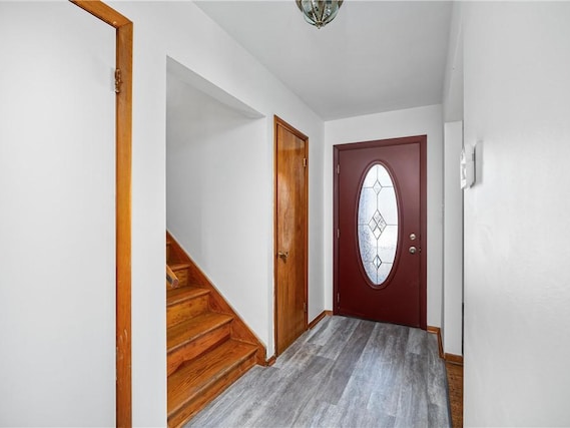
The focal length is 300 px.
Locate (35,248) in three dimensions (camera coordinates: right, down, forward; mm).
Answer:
(-873, 120, 1075)

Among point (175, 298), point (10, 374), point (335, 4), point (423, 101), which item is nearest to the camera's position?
point (10, 374)

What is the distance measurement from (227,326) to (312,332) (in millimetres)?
1035

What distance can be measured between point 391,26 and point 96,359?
237cm

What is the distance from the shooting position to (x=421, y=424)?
1.78 metres

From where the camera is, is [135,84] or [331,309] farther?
[331,309]

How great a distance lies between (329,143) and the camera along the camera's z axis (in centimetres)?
376

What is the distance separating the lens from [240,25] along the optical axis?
1.93 metres

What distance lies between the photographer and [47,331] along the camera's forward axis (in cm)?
110

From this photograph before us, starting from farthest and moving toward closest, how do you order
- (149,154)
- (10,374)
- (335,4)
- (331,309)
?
(331,309), (149,154), (335,4), (10,374)

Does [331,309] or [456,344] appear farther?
[331,309]

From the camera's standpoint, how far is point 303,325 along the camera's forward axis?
316cm

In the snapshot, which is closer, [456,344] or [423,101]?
[456,344]

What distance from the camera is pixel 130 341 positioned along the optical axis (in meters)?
1.36

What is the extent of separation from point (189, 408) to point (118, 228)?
1.28 metres

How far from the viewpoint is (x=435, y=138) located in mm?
3188

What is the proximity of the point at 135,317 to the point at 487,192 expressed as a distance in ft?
4.84

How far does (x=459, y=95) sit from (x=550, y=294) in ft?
6.61

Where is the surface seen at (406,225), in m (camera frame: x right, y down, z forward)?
(1.36, 0.12, 3.32)

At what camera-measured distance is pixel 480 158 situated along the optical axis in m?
0.92

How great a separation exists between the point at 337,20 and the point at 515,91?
5.13 feet

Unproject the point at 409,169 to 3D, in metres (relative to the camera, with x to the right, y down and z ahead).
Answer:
(1.38, -0.49, 3.30)

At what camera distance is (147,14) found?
1446 mm
